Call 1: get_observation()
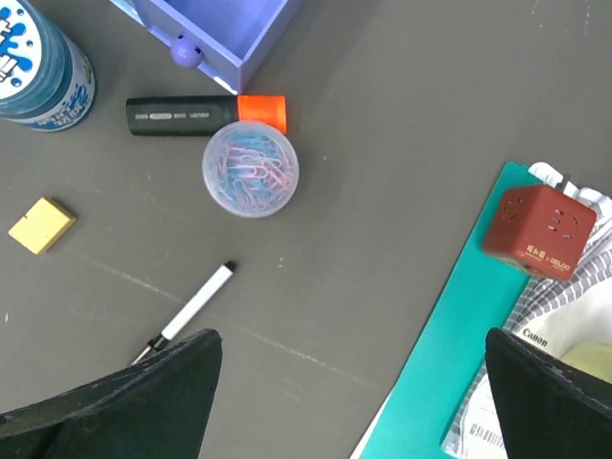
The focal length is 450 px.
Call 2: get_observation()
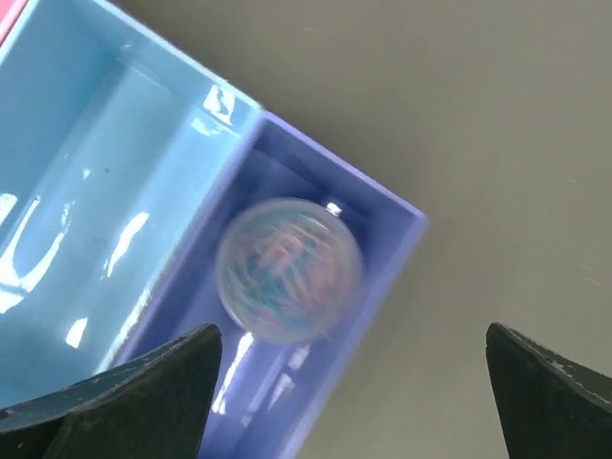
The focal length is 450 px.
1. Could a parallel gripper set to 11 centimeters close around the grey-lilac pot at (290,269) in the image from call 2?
Yes.
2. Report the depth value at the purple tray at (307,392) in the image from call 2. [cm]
I'd say 18.8 centimeters.
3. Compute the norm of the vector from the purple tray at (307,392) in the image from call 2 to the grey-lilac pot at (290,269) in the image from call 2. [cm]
About 5.3 centimeters, straight-line.
